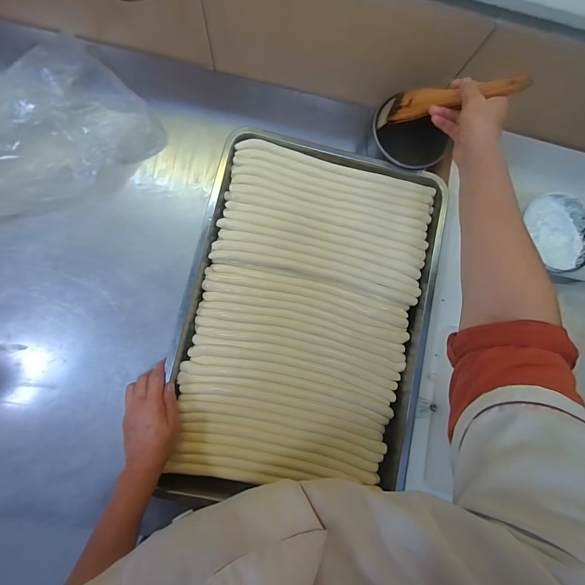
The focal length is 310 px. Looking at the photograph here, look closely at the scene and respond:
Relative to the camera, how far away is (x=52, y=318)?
515 mm

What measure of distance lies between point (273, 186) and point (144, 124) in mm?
254

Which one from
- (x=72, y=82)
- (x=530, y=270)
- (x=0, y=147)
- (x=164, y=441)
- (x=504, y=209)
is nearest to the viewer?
(x=530, y=270)

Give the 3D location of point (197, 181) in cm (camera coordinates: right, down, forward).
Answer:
(-17.0, -19.9, 55.4)

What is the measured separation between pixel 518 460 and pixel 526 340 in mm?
111

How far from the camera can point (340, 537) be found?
0.23 meters

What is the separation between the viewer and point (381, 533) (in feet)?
0.71

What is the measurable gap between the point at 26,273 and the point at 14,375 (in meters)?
0.17

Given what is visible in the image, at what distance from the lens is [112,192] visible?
53.1 centimetres

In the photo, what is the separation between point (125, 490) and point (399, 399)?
1.345ft

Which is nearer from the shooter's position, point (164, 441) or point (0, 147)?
point (164, 441)

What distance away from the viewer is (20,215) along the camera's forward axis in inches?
20.53

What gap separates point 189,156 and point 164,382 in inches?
15.37

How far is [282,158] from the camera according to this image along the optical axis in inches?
20.92

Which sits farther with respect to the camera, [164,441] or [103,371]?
[103,371]

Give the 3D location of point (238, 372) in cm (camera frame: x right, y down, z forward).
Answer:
(-8.8, 13.1, 50.9)

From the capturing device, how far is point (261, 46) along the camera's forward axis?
0.53 m

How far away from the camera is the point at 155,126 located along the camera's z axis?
21.50 inches

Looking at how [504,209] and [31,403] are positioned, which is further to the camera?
[31,403]

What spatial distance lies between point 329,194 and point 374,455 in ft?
1.43

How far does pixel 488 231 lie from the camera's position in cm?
33.8

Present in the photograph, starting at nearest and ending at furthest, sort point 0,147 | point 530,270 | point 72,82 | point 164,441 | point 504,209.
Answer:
1. point 530,270
2. point 504,209
3. point 164,441
4. point 0,147
5. point 72,82

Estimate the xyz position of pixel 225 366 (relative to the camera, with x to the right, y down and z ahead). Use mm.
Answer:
(-110, 121, 505)
